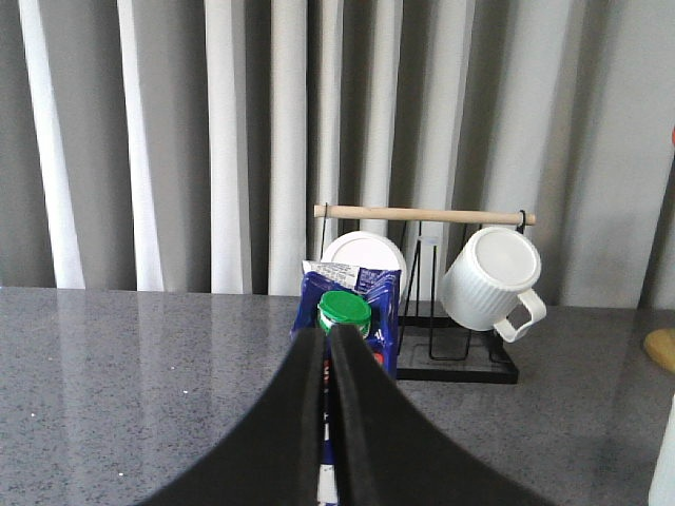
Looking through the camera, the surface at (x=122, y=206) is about 749 mm away.
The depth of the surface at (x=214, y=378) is 552 mm.
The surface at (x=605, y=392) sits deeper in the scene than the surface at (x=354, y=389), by 476 mm.
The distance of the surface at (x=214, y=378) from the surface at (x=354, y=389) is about 500 mm.
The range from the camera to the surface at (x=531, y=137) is 679 mm.
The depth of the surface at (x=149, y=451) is 447 mm.
